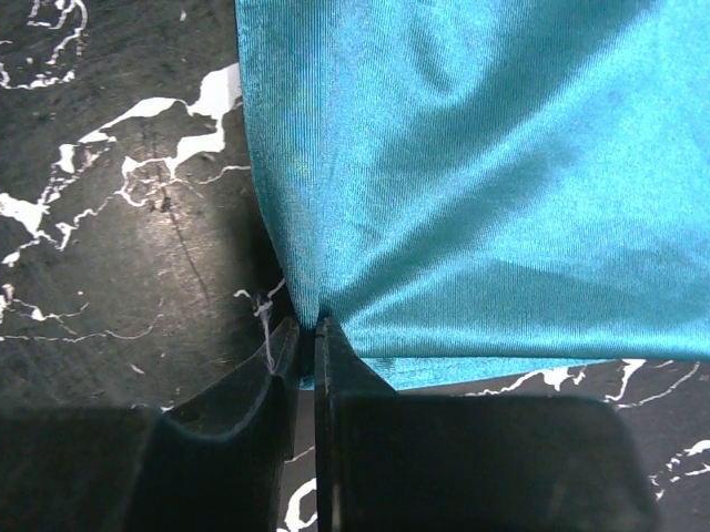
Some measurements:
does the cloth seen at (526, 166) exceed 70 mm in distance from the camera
yes
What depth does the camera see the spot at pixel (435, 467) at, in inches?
roughly 1.2 in
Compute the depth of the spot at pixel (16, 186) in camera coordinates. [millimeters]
roughly 130 mm
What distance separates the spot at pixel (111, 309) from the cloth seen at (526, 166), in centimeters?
roughly 13.4 cm
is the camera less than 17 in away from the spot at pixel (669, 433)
yes
